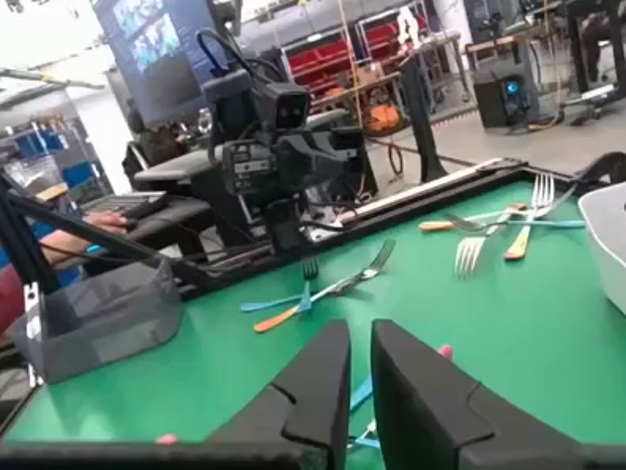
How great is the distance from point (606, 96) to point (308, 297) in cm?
409.4

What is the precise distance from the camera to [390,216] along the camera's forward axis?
730 mm

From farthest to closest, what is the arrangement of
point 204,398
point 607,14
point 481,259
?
point 607,14 → point 481,259 → point 204,398

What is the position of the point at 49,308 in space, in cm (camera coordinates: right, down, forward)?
(-35.3, 9.9, 68.0)

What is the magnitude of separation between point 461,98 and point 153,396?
4334 millimetres

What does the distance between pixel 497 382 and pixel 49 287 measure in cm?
58.2

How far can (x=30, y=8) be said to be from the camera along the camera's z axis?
10.500ft

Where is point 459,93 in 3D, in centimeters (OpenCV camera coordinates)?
(123.1, -118.1, 435.3)

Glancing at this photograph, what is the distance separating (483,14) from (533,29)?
41.8 centimetres

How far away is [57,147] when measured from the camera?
3319 mm

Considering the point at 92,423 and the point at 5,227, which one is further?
the point at 5,227

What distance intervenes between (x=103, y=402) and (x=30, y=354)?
6.44 inches

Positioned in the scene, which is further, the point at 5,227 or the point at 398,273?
the point at 5,227

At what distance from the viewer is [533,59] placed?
400.6 cm

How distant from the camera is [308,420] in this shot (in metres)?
0.064

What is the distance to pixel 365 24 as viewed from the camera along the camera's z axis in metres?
3.958

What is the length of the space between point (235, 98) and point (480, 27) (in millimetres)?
4115

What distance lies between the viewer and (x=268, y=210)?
2.201ft

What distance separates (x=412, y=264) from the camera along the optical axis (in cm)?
58.4

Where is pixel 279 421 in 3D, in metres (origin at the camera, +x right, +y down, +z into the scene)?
(-0.004, 0.023, 0.063)

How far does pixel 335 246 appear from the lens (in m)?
0.725

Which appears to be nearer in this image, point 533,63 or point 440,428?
point 440,428

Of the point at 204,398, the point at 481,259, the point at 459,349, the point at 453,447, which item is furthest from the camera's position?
the point at 481,259
